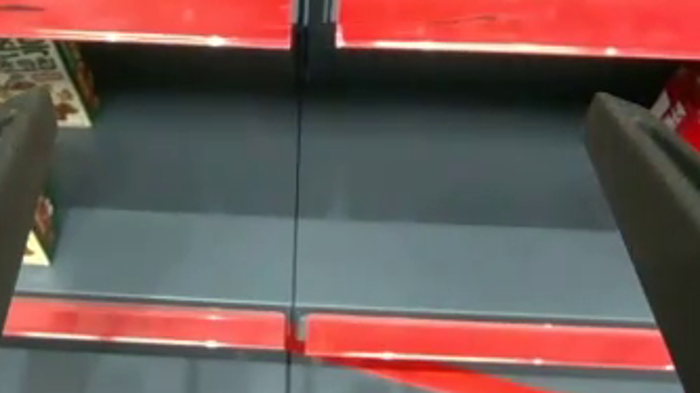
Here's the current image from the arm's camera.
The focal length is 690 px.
Q: What's the z-distance of point <26, 51> from the camera (m)?
A: 0.601
Q: What's the camera depth reading for point <564, 345> (m)?
A: 0.639
Q: camera to point <219, 173> distance pls
Measure in m.
A: 0.660
Q: Give me the direct distance from point <442, 190> to point <383, 316>. Measure in m.
A: 0.147
Q: the camera and point <261, 377> more than 2 metres apart?
A: no
Q: Give me the depth of point <192, 13>. Measure in m.
A: 0.323
Q: Next, the distance between point <192, 13> and point <219, 173>. Measure in m.
A: 0.347
Q: 1.2 metres: is point <442, 190> farther than that from the camera?
A: no
